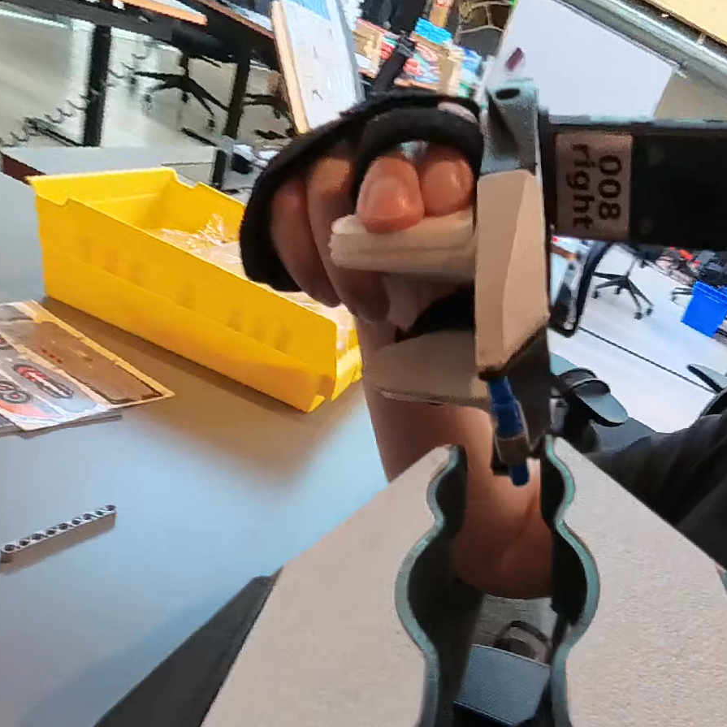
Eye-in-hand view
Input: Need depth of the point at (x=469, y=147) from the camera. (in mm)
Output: It's about 204 mm away.
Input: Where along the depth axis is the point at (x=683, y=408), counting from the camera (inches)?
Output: Approximately 144.2 in.
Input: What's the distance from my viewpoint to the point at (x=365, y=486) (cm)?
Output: 58.1 cm.
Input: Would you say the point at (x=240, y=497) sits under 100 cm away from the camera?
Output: yep
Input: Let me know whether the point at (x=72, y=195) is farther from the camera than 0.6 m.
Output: yep
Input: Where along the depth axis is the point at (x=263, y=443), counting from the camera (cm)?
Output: Roughly 59.6 cm.
